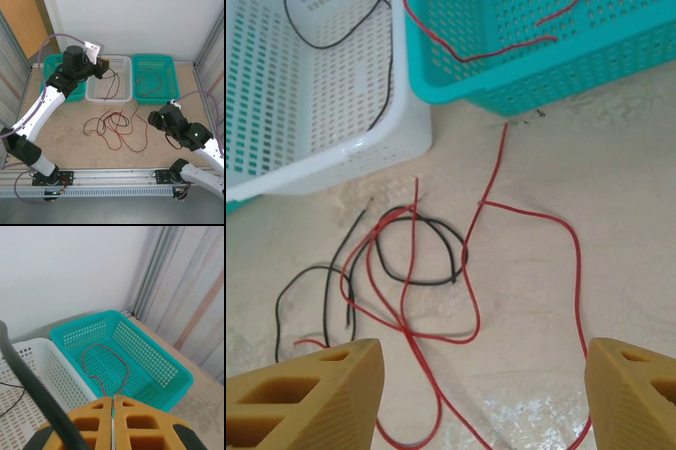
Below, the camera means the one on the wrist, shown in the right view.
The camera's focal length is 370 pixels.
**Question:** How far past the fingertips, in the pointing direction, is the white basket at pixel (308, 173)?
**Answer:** 236 millimetres.

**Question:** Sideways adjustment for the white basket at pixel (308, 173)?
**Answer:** Left by 156 millimetres.

